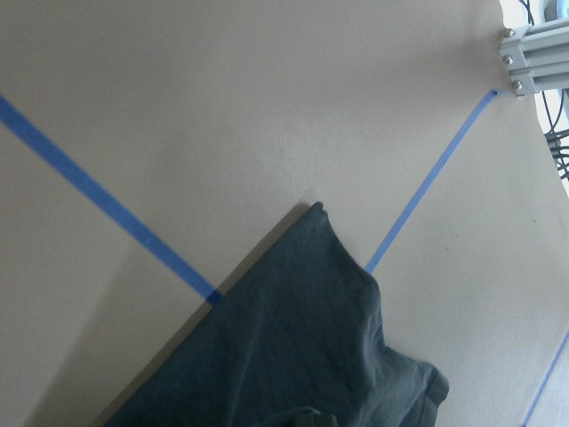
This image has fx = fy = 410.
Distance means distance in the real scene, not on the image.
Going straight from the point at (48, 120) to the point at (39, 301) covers 98 millimetres.
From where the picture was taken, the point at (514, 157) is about 472 millimetres away.
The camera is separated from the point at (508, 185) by 471 millimetres.
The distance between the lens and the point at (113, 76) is 235 millimetres.
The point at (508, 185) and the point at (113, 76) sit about 426 millimetres from each other.
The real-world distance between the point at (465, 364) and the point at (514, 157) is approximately 241 millimetres.
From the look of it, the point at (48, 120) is 220 millimetres from the camera.
